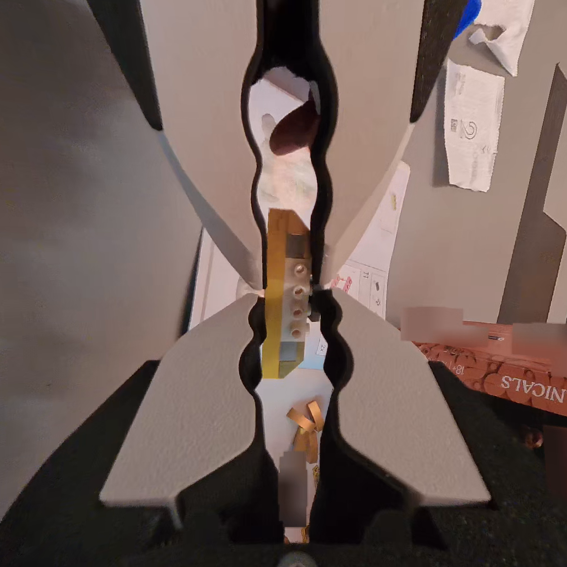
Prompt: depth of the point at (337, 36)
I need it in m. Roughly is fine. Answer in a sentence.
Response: The point at (337, 36) sits 0.10 meters from the camera.

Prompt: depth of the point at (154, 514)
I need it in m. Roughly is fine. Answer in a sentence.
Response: The point at (154, 514) sits 0.06 meters from the camera.

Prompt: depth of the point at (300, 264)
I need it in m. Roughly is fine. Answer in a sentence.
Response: The point at (300, 264) sits 0.13 meters from the camera.

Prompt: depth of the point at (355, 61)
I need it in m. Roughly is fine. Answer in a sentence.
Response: The point at (355, 61) sits 0.10 meters from the camera.

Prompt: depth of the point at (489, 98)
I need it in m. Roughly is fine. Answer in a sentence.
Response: The point at (489, 98) sits 0.38 meters from the camera.

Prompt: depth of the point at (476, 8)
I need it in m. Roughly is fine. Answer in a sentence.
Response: The point at (476, 8) sits 0.24 meters from the camera.

